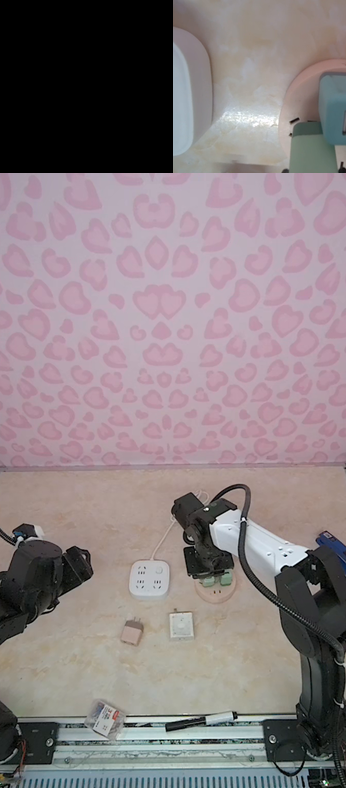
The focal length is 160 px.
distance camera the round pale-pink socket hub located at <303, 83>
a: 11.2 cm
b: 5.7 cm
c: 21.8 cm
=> a: 11.2 cm
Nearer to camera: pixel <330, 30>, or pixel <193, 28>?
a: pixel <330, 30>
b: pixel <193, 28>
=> a: pixel <330, 30>
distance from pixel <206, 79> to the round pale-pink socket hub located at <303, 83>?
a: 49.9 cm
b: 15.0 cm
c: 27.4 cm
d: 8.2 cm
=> d: 8.2 cm
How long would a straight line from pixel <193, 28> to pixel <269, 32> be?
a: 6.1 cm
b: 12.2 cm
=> a: 6.1 cm
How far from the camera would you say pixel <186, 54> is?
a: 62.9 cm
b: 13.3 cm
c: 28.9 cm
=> b: 13.3 cm
